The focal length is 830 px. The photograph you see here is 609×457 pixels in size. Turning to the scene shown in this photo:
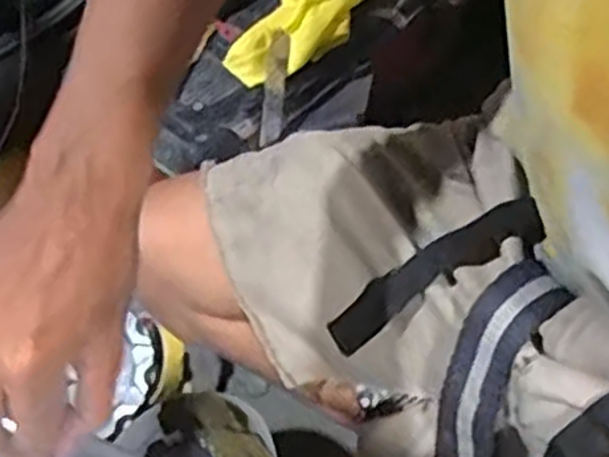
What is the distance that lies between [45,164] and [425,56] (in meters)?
0.58

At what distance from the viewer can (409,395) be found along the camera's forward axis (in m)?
0.53

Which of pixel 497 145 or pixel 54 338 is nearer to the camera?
pixel 54 338

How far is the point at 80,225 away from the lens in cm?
38.6

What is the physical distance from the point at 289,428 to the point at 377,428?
21.8cm

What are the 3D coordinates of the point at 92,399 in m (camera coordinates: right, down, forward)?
(-0.104, 0.084, 0.409)

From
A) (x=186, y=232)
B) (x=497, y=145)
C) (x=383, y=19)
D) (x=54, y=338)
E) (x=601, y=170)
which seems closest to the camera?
(x=601, y=170)

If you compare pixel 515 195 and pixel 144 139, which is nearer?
pixel 144 139

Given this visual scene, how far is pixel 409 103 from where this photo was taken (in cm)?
90.6

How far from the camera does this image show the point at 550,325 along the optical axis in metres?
0.42

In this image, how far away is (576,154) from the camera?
28.4cm

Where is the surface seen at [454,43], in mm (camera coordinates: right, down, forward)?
(164, -202, 897)

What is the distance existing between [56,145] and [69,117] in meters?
0.01

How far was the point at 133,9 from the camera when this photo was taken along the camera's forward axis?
394mm

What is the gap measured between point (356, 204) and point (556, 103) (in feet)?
0.88

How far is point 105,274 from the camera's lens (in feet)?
1.28

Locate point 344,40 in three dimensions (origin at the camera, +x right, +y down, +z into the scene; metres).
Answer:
(0.038, -0.174, 0.763)

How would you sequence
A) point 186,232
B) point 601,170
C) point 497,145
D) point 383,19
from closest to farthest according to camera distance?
point 601,170, point 497,145, point 186,232, point 383,19

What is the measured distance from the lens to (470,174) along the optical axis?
1.766 feet

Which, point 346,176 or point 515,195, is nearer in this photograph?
point 515,195

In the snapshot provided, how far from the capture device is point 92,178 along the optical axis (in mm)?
391

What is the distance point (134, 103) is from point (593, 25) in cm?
22.1

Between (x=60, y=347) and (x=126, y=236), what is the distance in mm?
60
